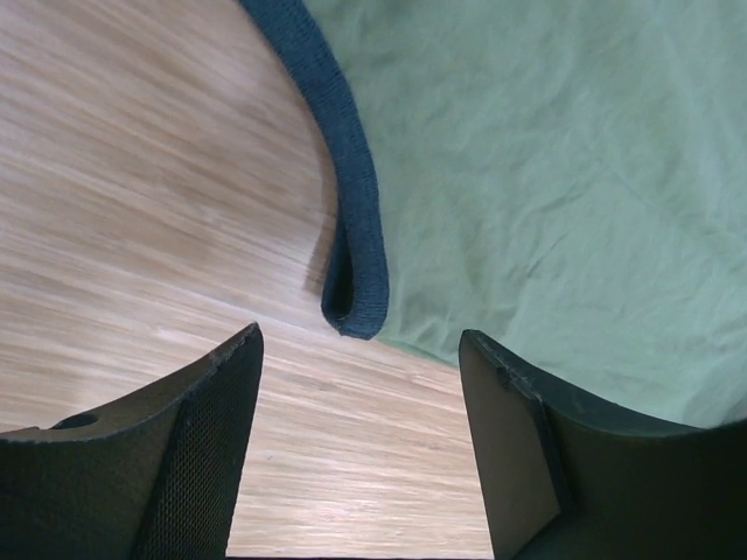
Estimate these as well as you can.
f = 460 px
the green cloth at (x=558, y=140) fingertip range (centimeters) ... 13.9
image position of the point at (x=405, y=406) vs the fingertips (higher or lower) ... lower
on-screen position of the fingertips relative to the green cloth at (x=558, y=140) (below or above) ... below
